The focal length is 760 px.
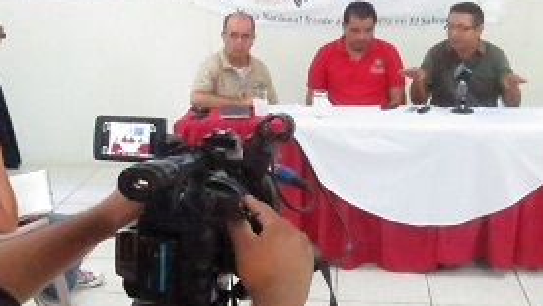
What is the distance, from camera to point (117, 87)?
4.84m

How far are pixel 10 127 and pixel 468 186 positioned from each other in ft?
9.74

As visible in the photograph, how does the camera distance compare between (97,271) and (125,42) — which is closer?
(97,271)

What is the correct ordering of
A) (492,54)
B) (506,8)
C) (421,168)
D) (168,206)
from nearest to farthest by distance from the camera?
(168,206) → (421,168) → (492,54) → (506,8)

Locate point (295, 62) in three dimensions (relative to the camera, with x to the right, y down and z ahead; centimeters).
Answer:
(14, -56, 472)

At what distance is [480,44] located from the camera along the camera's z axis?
387 centimetres

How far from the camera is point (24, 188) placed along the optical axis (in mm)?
2979

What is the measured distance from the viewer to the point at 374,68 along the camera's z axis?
3904 millimetres

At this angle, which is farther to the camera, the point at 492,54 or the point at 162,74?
the point at 162,74

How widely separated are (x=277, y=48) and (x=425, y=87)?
1.19m

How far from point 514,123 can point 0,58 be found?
3262 millimetres

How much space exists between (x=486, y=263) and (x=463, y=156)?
0.57m

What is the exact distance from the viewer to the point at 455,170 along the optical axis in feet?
9.96

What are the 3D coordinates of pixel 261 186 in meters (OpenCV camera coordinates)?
(-0.01, 0.04, 0.97)

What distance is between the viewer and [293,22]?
15.2 ft

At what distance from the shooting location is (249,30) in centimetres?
377

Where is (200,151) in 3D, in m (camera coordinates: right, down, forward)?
(-0.09, 0.00, 0.94)

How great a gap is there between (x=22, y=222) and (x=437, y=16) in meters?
2.93

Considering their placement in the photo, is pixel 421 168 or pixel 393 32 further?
pixel 393 32

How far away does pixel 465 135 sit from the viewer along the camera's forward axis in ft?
9.86

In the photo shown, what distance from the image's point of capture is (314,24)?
463cm

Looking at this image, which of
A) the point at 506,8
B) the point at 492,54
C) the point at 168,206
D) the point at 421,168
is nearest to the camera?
the point at 168,206

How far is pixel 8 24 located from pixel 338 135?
2.70 metres
